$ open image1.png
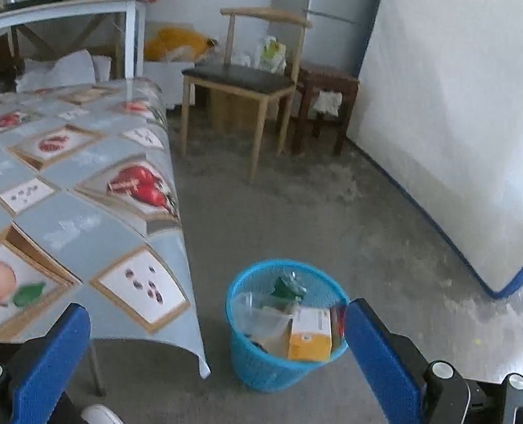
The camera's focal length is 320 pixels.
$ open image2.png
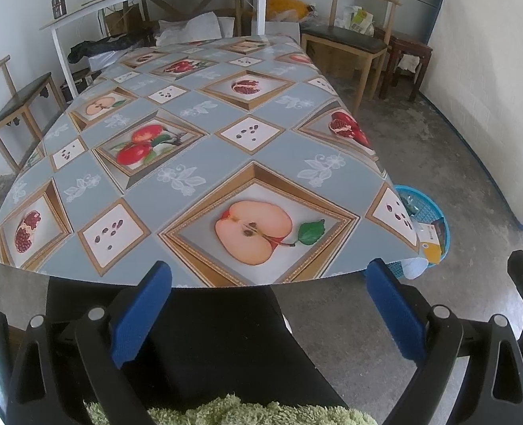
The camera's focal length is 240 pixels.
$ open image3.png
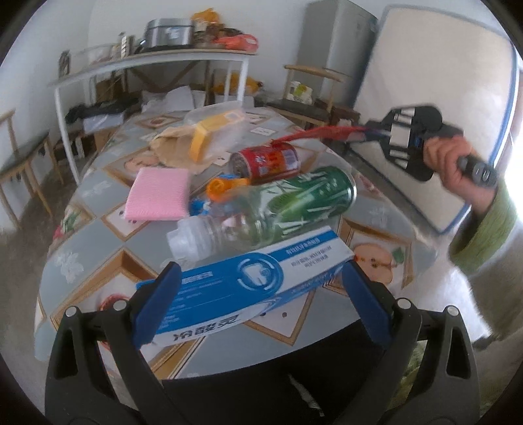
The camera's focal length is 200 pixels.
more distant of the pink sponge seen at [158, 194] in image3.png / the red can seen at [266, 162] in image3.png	the red can
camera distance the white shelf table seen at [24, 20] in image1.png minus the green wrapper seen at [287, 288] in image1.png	10.9 centimetres
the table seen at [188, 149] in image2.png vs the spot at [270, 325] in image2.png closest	the spot at [270, 325] in image2.png
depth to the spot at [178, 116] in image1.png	187.8 centimetres
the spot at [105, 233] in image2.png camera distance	22.0 centimetres
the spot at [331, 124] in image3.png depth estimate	149.2 centimetres
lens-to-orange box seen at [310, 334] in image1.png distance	52.4 centimetres
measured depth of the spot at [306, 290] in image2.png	68.5 centimetres
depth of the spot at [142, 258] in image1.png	25.6 centimetres
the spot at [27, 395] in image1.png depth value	5.2 centimetres
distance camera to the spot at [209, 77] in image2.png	43.7 centimetres
